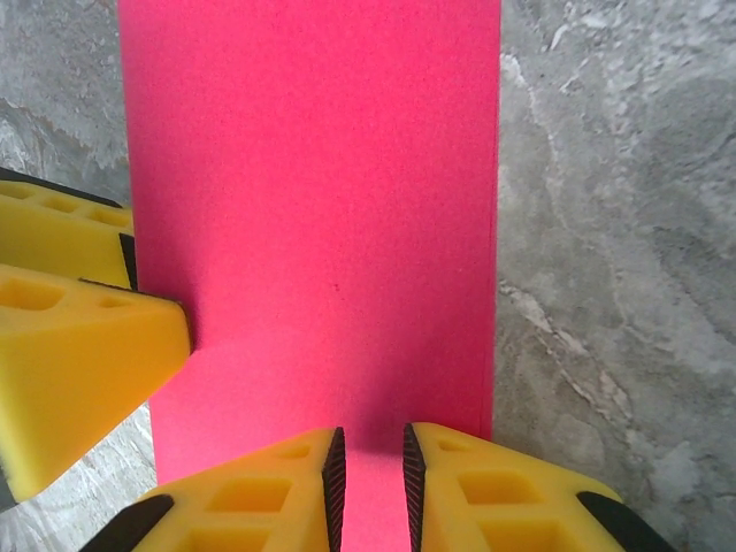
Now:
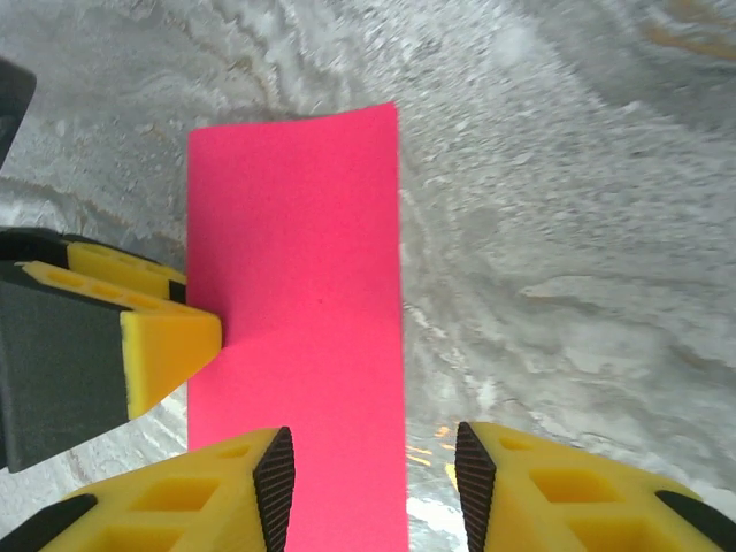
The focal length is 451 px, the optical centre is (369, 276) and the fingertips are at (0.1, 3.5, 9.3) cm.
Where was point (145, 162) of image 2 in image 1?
[95, 53]
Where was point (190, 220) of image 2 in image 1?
[131, 144]
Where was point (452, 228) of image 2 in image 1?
[616, 131]
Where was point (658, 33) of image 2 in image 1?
out of view
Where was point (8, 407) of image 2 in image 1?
out of view
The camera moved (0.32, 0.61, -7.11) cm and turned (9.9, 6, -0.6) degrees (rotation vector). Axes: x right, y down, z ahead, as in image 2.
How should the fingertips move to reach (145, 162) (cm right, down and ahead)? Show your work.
Same point in image 1: (95, 53)
Lens distortion: small
Without the rotation = (95, 53) rotated by (-9.9, -6, 0.6) degrees = (50, 128)
Parallax in x = 50 - 145 = -95 px
Pixels from centre = 50 - 369 = -319 px
Depth = (focal length * move right - pixels from centre * move ahead) / parallax = (451 * 0.32 - (-319) * (-7.11)) / (-95) = (144.32 - 2268.09) / (-95) = -2123.77 / (-95) = 22.4 cm
Right of the camera ≈ -11.3 cm
Down from the camera ≈ -5.7 cm
From the fingertips = (right, down, depth) - fingertips = (-11.3, -5.7, 22.4) - (0.1, 3.5, 9.3) = (-11.4, -9.2, 13.1) cm
Between the fingers? no
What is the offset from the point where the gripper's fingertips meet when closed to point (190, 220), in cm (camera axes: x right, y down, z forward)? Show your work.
Same point in image 1: (131, 144)
Lens distortion: small
Without the rotation = (131, 144) rotated by (-9.9, -6, 0.6) degrees = (78, 217)
Parallax in x = 78 - 190 = -112 px
Pixels from centre = 78 - 369 = -291 px
Depth = (focal length * move right - pixels from centre * move ahead) / parallax = (451 * 0.32 - (-291) * (-7.11)) / (-112) = (144.32 - 2069.01) / (-112) = -1924.69 / (-112) = 17.2 cm
Right of the camera = (x - centre x) * depth / focal length = (190 - 369) * 17.2 / 451 = -6.8 cm
Down from the camera = (y - centre y) * depth / focal length = (220 - 276) * 17.2 / 451 = -2.1 cm
From the fingertips = (right, down, depth) - fingertips = (-6.8, -2.1, 17.2) - (0.1, 3.5, 9.3) = (-6.9, -5.6, 7.9) cm
Between the fingers? no
